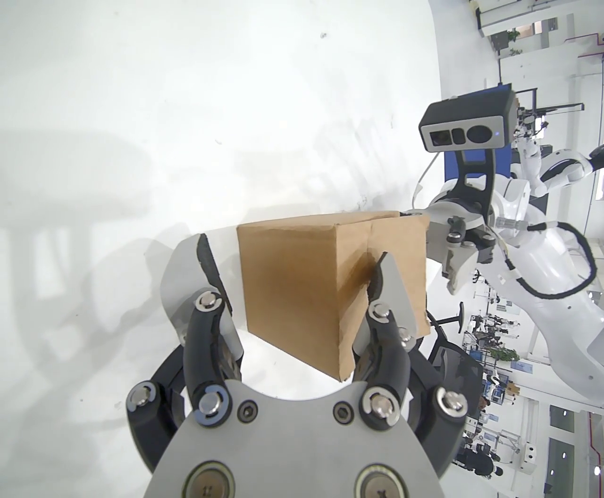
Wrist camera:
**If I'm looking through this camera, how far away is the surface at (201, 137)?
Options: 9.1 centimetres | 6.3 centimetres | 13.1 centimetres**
13.1 centimetres

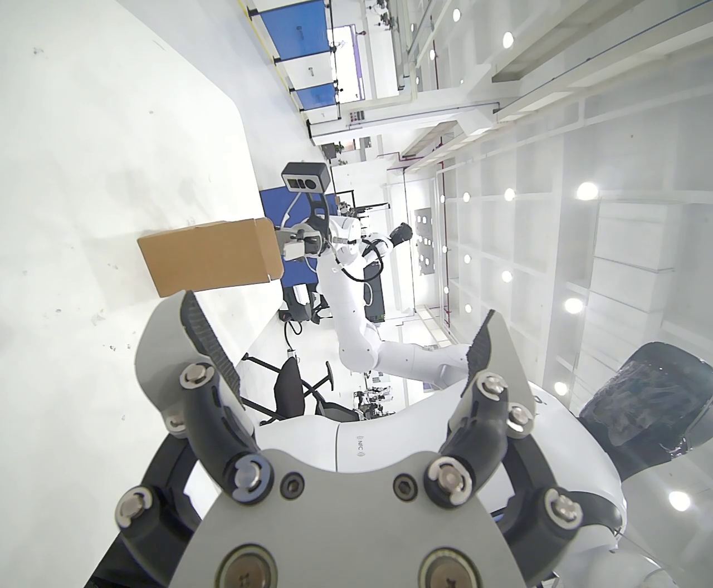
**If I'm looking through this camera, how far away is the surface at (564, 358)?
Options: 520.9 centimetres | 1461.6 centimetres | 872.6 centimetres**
520.9 centimetres

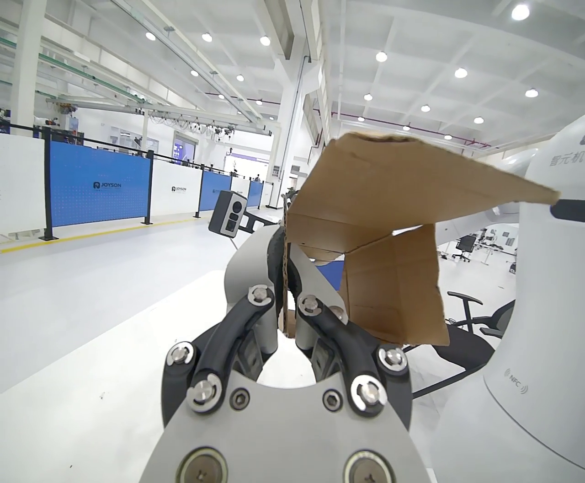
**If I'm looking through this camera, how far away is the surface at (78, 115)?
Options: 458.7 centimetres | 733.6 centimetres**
458.7 centimetres

